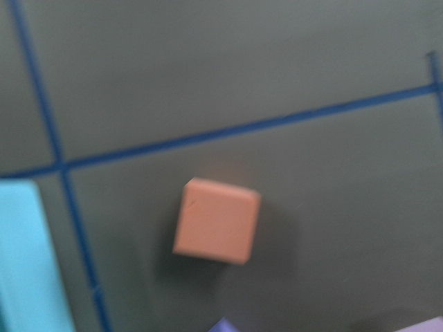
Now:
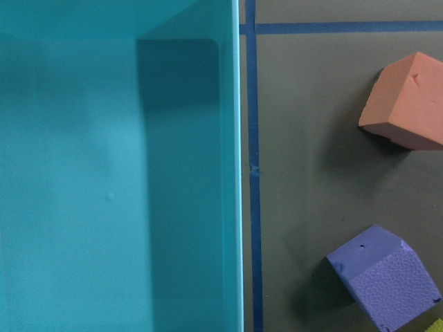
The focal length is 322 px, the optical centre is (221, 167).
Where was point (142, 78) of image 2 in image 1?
out of view
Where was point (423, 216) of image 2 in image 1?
[266, 302]
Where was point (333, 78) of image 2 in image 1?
[150, 194]
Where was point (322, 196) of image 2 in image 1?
[165, 302]
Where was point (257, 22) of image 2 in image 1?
[67, 157]
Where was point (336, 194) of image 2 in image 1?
[179, 297]
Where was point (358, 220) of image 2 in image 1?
[205, 317]
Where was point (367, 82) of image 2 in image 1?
[182, 191]
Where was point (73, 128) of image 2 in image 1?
out of view
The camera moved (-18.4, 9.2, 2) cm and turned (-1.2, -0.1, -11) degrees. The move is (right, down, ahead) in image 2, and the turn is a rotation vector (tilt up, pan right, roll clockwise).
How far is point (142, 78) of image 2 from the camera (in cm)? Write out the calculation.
In image 1: out of view, so can't triangulate
Depth by eye ≈ 30.7 cm
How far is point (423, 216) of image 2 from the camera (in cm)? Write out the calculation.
In image 1: (266, 302)
Lens distortion: small
With the camera's turn undone = (266, 302) rotated by (1.2, 0.1, 11) degrees = (240, 300)
Parallax in x = 240 − 423 = -183 px
Pixels from centre = 240 − 221 = 19 px
Depth = (focal length × move right − pixels from centre × move ahead) / parallax = (322 × (-18.4) − 19 × 2) / (-183) = (-5924.8 − 38) / (-183) = -5962.8 / (-183) = 32.6 cm
